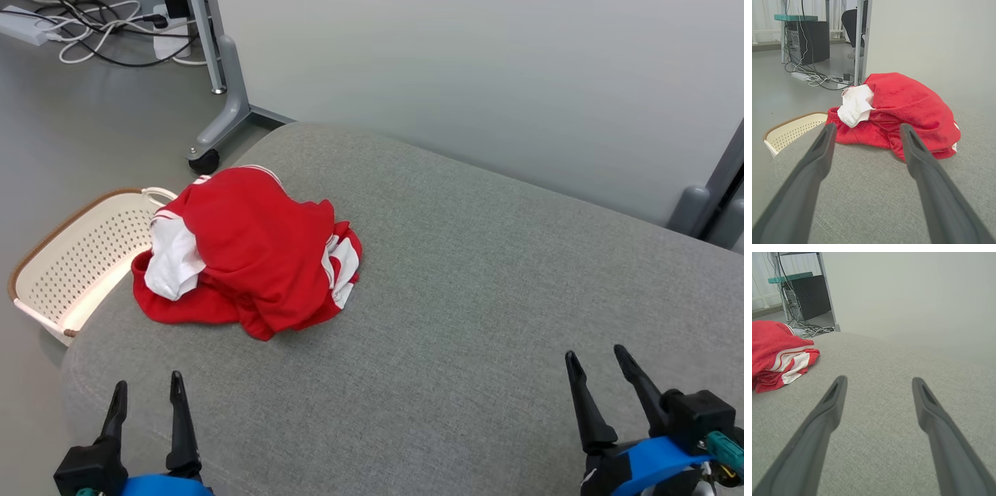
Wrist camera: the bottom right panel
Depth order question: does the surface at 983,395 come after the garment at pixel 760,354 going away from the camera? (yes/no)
No.
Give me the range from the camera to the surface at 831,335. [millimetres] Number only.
595
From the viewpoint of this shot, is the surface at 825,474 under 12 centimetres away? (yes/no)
No.
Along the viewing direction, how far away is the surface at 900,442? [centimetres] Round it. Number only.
20
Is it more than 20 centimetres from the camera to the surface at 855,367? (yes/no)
Yes.
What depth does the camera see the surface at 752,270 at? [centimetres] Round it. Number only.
222
